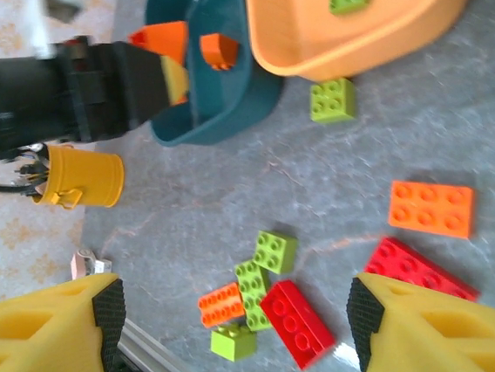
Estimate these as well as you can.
For alignment with the red lego at (307, 338), how should the TCP move across and up or down in its own frame in metres?
right by 0.058 m / down by 0.174 m
How far should you strafe to line up with the orange lego at (435, 209) in metres?
right by 0.132 m
How far is the lime green brick at (274, 255) laterally from where the fingertips are in metres?
right by 0.036 m
